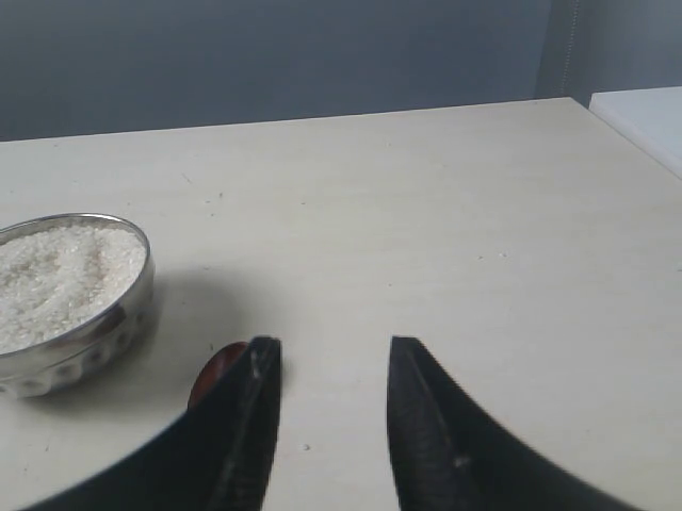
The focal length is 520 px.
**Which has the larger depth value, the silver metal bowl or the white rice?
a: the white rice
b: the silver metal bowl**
a: the white rice

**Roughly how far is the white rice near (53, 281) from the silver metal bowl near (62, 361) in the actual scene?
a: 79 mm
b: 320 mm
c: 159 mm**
a: 79 mm

